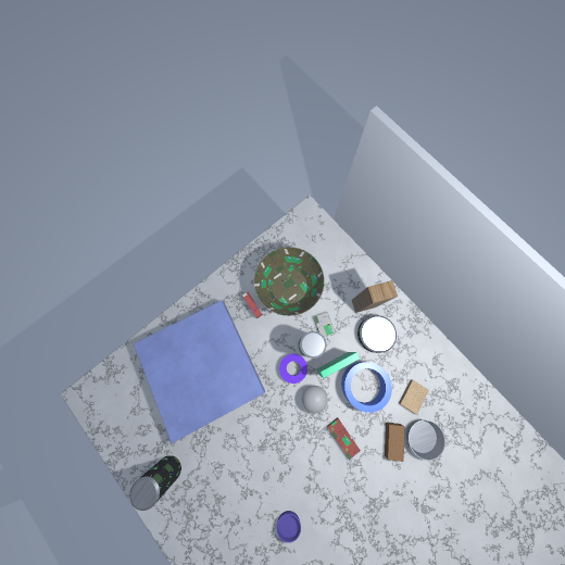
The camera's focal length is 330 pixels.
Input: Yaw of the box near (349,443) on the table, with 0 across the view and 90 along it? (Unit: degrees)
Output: 55
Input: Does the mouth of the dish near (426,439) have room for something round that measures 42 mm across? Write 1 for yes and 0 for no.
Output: 1
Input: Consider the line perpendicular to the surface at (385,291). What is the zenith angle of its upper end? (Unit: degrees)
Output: 0
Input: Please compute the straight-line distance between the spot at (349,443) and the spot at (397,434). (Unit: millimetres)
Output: 105
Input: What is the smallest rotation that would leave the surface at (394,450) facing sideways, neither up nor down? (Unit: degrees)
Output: 90
